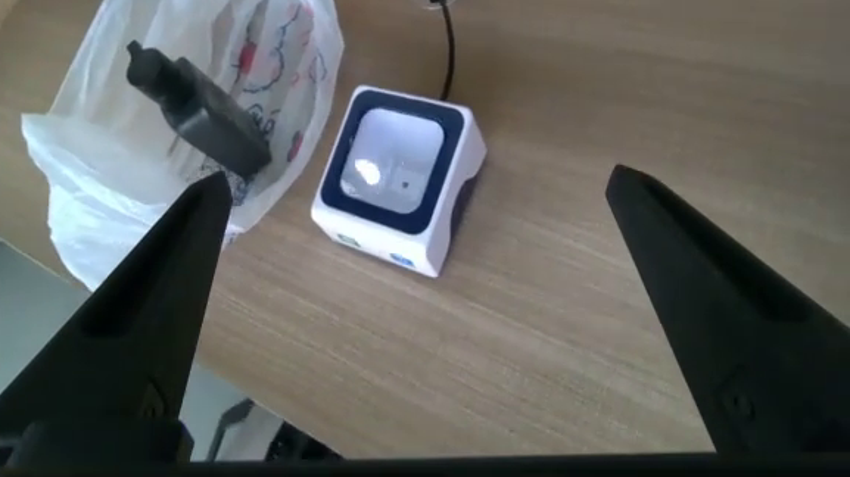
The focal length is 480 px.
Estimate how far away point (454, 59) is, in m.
0.432
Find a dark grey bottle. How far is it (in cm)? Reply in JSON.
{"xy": [212, 124], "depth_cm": 37.0}
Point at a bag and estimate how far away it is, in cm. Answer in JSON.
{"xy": [229, 6], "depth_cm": 50.0}
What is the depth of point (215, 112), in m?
0.366
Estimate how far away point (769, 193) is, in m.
0.323
